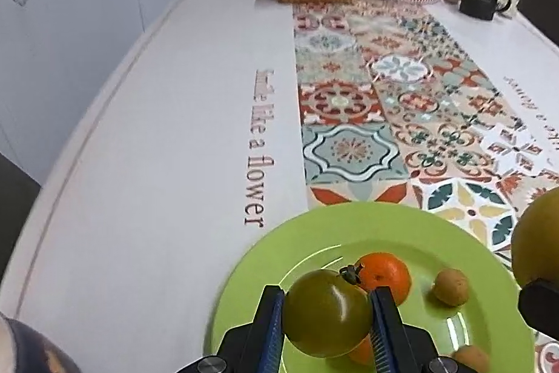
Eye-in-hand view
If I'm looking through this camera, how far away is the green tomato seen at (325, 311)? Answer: 10.1cm
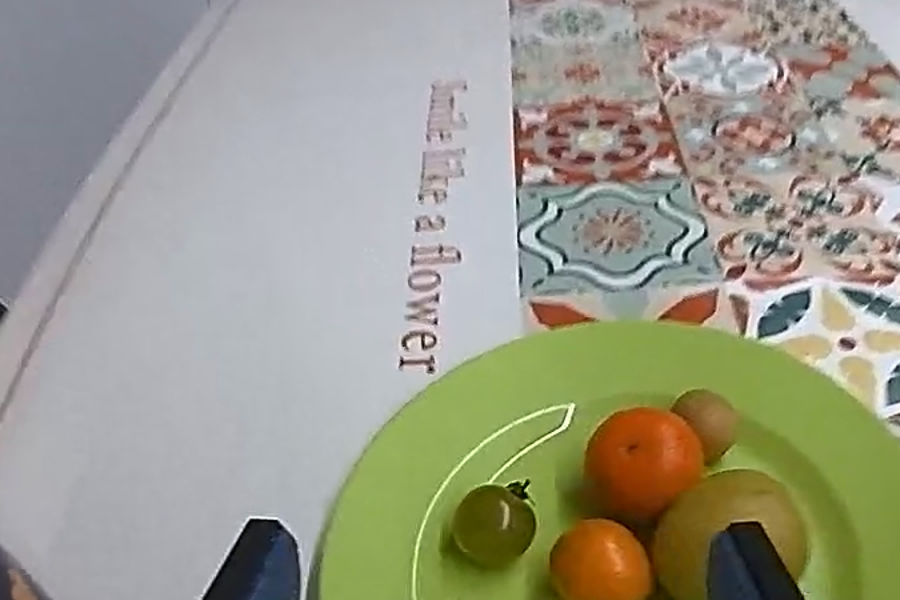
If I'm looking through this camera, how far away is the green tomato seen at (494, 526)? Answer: 26.7cm
